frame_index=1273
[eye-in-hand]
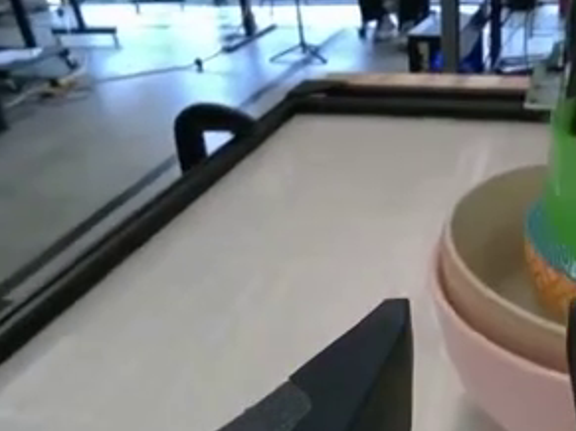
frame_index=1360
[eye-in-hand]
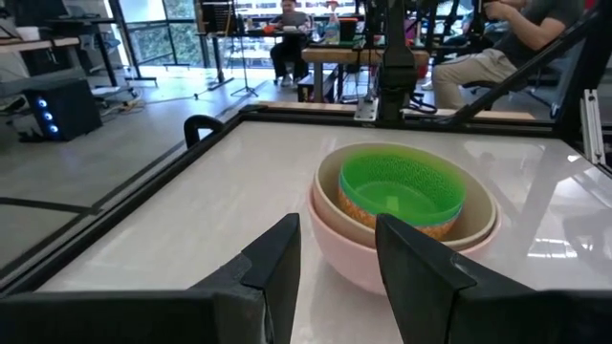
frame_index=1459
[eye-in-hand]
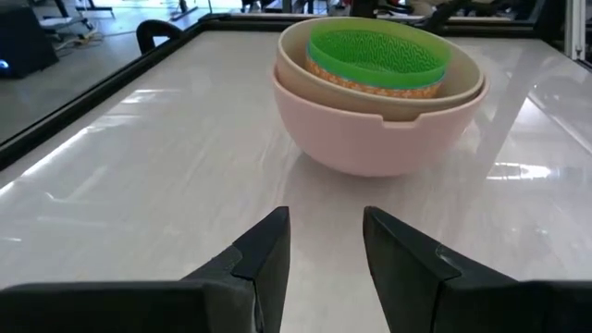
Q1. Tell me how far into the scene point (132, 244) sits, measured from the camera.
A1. 23.0 centimetres

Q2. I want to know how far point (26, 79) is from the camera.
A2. 256.5 centimetres

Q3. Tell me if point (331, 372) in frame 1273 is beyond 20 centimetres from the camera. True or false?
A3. False

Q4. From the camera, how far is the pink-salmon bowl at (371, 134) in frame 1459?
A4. 20.1 centimetres

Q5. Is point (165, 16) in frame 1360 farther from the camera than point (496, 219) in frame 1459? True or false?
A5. True

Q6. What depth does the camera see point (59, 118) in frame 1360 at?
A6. 278.6 centimetres

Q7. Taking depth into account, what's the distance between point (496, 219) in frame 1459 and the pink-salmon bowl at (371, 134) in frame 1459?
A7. 13.6 centimetres

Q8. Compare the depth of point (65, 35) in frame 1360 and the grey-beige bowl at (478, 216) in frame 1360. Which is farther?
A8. Point (65, 35) in frame 1360

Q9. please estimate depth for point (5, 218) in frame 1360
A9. 182.9 centimetres

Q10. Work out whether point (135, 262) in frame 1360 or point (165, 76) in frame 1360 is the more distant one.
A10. Point (165, 76) in frame 1360

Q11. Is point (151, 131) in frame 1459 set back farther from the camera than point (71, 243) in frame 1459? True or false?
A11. True

